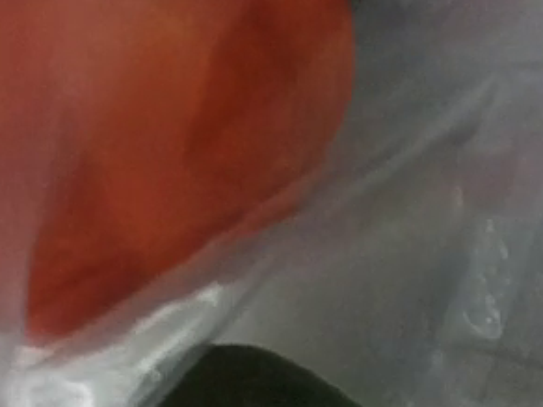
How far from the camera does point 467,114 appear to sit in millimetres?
95

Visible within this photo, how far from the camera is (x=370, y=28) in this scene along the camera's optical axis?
0.096 meters

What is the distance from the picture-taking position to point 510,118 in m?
0.095

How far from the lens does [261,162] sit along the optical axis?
3.49 inches

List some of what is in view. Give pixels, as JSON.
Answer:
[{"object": "orange fruit", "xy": [66, 67]}]

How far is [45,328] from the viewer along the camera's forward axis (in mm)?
90

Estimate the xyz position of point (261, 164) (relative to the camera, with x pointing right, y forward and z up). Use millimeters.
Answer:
(-1, 89, 5)

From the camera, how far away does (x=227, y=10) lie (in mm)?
86

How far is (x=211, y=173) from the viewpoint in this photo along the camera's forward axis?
0.088 meters

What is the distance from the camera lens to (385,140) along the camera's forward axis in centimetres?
9.5
